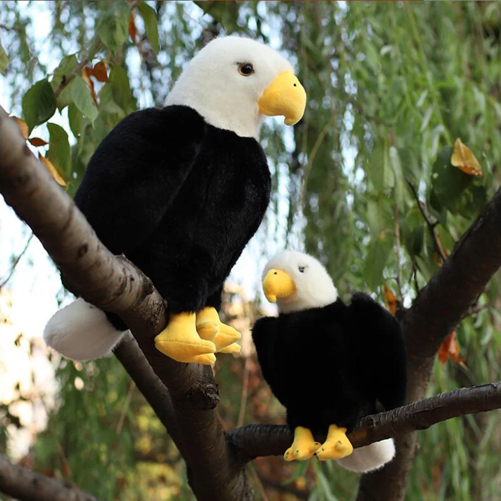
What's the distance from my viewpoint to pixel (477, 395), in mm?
1251
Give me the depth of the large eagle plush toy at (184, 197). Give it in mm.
1258
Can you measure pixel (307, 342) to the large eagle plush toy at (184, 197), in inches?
13.7
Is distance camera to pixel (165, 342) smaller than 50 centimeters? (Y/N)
N
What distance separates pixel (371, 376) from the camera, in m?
1.517
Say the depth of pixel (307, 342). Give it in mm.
1517
